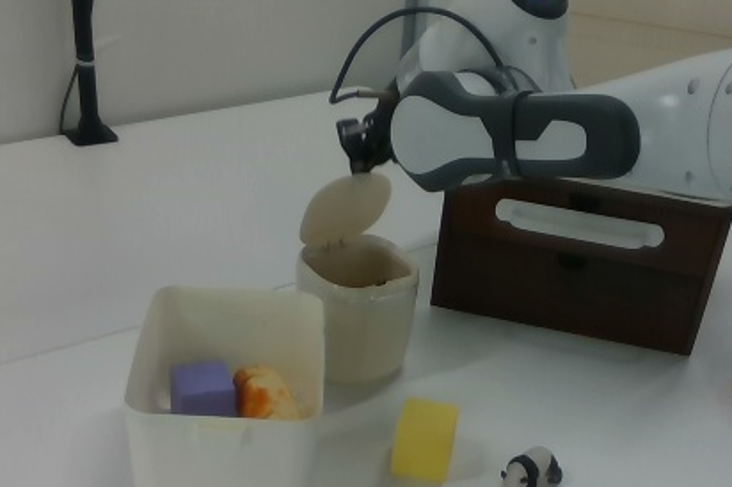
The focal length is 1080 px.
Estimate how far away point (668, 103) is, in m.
0.758
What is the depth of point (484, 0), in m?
0.927
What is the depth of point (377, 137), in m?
1.139
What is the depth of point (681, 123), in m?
0.752
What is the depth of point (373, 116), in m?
1.115
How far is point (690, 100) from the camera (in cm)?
74.9
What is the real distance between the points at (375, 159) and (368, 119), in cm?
8.3
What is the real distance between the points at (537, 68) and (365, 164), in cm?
31.4
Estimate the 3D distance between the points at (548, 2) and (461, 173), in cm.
17.2
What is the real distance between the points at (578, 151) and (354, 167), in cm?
46.2
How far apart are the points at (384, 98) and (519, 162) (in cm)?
30.1
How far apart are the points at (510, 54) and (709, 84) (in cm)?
24.4
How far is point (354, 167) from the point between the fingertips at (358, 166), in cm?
1.8
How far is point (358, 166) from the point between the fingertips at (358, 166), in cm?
2.0
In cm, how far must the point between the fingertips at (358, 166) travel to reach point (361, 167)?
2.4
